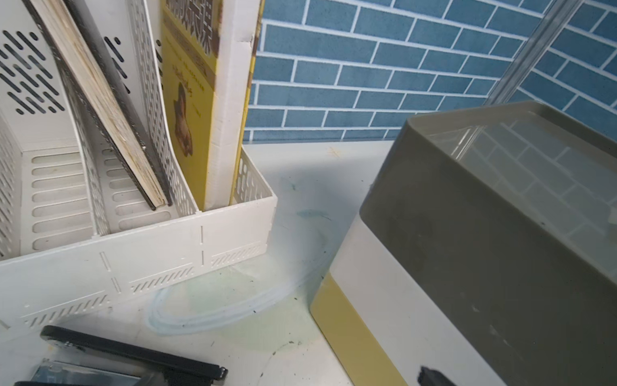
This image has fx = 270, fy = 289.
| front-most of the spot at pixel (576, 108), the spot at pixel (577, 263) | the spot at pixel (577, 263) |
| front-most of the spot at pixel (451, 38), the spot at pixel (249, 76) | the spot at pixel (249, 76) |
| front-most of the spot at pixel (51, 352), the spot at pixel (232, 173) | the spot at pixel (51, 352) |
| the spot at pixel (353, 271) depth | 22.0 cm |
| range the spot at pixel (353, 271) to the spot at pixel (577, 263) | 13.3 cm |
